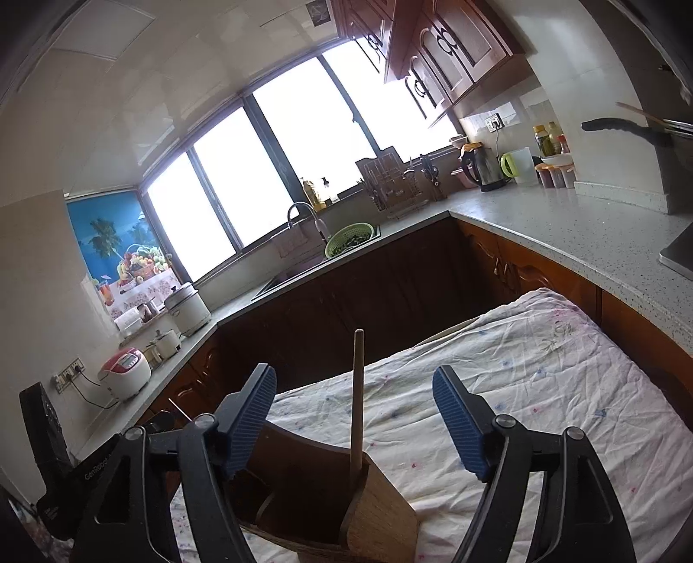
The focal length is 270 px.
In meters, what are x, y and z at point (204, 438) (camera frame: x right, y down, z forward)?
(-0.046, 0.044, 0.066)

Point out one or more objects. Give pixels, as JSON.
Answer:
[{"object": "wooden utensil handle", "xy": [358, 398]}]

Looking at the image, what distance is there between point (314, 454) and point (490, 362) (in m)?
0.288

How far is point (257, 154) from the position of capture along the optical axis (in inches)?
69.95

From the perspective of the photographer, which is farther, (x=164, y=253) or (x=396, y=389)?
(x=164, y=253)

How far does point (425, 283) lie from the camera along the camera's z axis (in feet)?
4.167

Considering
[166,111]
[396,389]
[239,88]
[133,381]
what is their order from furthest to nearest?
[239,88], [166,111], [133,381], [396,389]

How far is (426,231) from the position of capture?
1169 mm

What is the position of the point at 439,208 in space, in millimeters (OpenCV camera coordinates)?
(437, -440, 1230)

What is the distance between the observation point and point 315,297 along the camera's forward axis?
1.343 m

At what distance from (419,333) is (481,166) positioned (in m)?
0.924

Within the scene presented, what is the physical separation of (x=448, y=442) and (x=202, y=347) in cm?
138.4

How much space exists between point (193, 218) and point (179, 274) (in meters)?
0.542

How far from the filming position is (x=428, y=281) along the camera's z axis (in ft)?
4.148

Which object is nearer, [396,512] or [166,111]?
[396,512]

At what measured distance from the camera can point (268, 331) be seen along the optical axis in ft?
4.748

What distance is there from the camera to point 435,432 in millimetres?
289

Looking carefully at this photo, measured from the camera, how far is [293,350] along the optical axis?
58.54 inches
